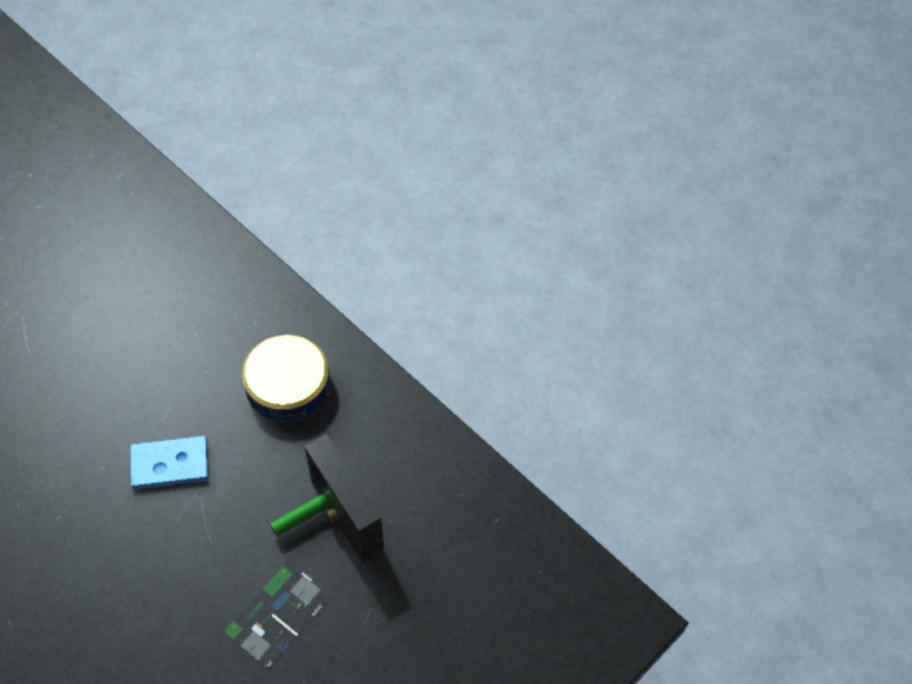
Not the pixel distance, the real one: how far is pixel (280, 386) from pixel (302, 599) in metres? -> 0.210
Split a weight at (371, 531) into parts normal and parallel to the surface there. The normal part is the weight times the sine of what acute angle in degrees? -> 1
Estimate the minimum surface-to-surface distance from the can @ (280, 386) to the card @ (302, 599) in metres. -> 0.146
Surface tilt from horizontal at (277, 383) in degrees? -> 0
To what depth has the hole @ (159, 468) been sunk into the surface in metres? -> 0.004
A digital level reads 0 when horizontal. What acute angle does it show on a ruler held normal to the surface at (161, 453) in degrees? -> 90
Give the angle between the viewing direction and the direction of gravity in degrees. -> 31
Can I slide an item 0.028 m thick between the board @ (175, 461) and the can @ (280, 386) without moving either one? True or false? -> True.
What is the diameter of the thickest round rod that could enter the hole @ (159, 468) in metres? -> 0.014
